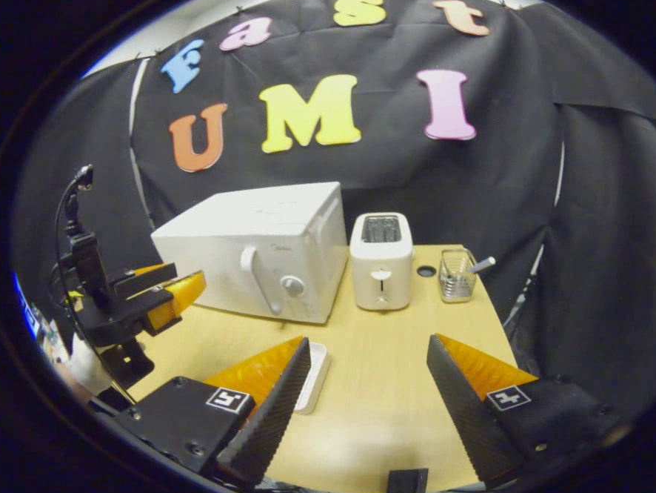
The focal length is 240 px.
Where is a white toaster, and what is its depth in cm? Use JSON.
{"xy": [381, 240], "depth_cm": 50.2}
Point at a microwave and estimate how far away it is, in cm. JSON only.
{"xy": [263, 238], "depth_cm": 37.0}
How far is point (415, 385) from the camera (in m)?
0.336
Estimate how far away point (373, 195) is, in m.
0.804
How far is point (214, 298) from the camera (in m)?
0.492
